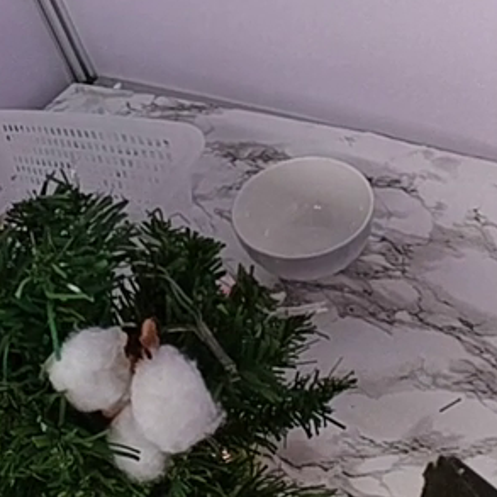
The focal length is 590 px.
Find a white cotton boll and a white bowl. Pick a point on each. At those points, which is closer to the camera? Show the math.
White cotton boll: pixel (173, 407), depth: about 17.2 cm
White bowl: pixel (302, 212), depth: about 51.4 cm
Depths: 17.2 < 51.4
Answer: white cotton boll
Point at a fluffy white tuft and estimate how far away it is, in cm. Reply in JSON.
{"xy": [129, 441], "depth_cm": 17.9}
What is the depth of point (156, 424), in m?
0.173
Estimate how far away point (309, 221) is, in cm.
50.8
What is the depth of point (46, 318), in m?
0.191
